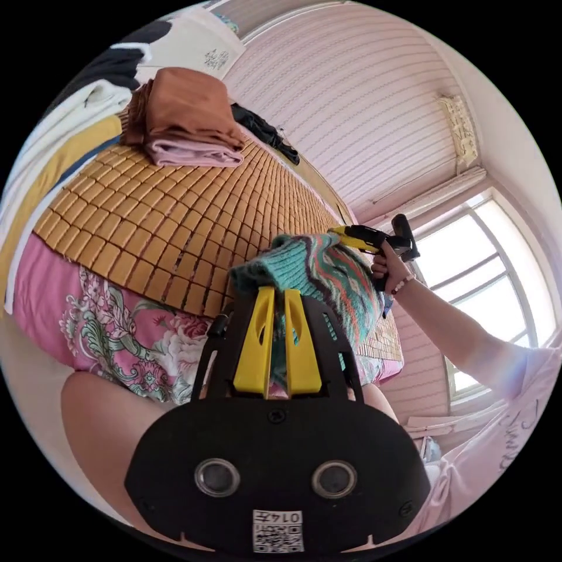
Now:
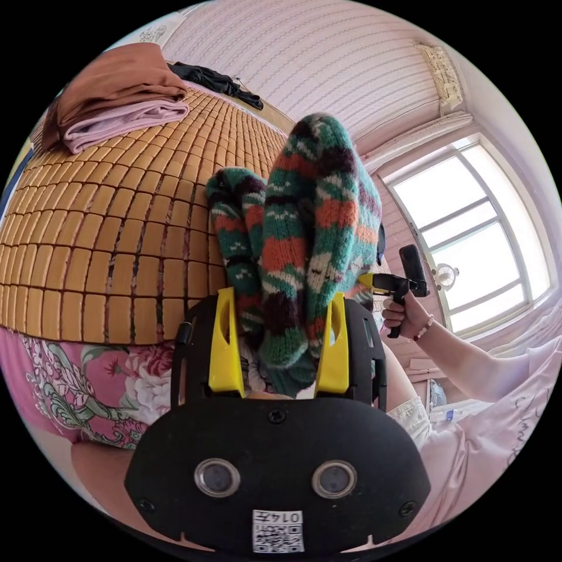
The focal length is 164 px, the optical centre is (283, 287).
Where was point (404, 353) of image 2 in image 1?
[402, 411]
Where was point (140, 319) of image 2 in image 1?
[192, 297]
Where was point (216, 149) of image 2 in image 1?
[259, 199]
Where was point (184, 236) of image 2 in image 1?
[230, 257]
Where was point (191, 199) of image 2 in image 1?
[238, 233]
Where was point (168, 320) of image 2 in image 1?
[210, 304]
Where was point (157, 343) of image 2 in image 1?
[198, 315]
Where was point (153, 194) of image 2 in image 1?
[214, 222]
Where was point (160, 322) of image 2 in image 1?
[204, 304]
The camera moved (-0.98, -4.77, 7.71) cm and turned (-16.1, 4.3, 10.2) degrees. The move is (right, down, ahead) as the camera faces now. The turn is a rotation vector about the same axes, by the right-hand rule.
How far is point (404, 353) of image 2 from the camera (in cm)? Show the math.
In image 1: (402, 411)
Lens distortion: too large to triangulate
Depth ~ 155.1 cm
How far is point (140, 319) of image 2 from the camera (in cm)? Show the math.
In image 1: (192, 297)
Lens distortion: too large to triangulate
Depth ~ 11.2 cm
